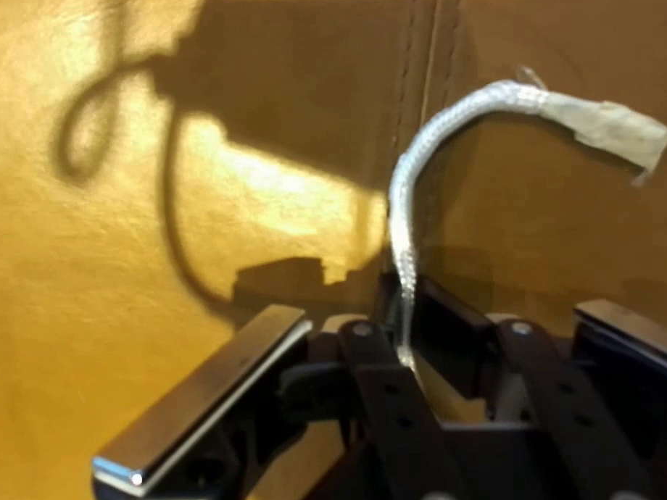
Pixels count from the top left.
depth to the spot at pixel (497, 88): 14 centimetres
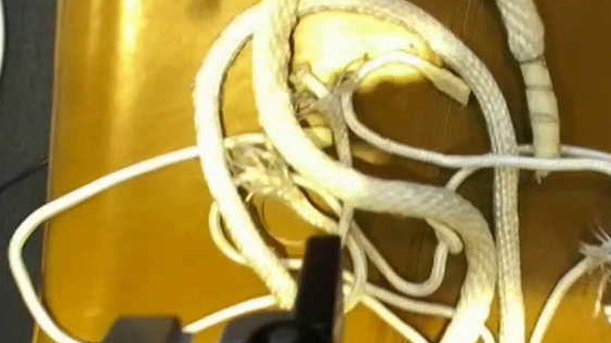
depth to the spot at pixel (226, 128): 45 centimetres
